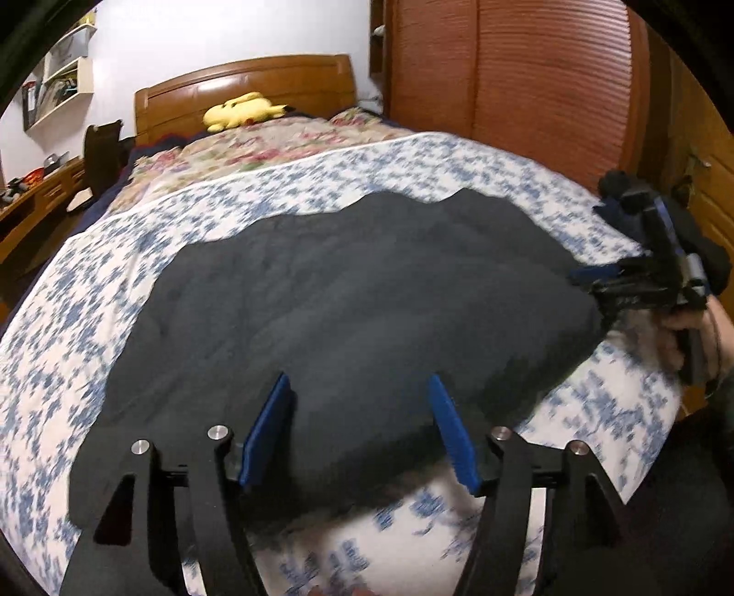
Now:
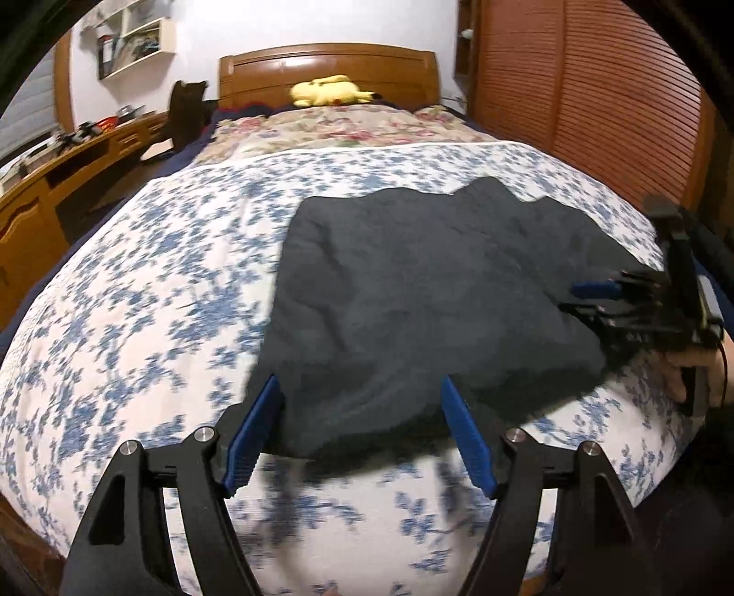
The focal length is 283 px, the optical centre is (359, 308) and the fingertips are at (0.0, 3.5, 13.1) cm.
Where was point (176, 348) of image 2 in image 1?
[73, 436]
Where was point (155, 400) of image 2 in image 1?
[65, 487]
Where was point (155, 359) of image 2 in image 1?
[61, 447]
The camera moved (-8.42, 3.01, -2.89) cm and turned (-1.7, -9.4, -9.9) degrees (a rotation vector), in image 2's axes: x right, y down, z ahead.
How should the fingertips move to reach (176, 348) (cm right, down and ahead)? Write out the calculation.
Match in image 1: (73, 436)
Lens distortion: too large to triangulate
Depth by eye ~ 19.6 cm
Right of the camera ~ -15.1 cm
Down from the camera ~ 3.3 cm
From the fingertips = (right, down, depth) - fingertips = (-15.1, 3.3, 19.6) - (0.0, 3.5, 13.1) = (-15.1, -0.2, 6.5) cm
Is that point where the fingertips would close? no
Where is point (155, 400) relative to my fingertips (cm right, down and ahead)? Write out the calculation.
Match in image 1: (65, 487)
Lens distortion: too large to triangulate
Depth by eye ~ 15.4 cm
Right of the camera ~ -14.5 cm
Down from the camera ~ 6.6 cm
From the fingertips = (right, down, depth) - fingertips = (-14.5, 6.6, 15.4) - (0.0, 3.5, 13.1) = (-14.5, 3.1, 2.3) cm
Is that point where the fingertips would close? no
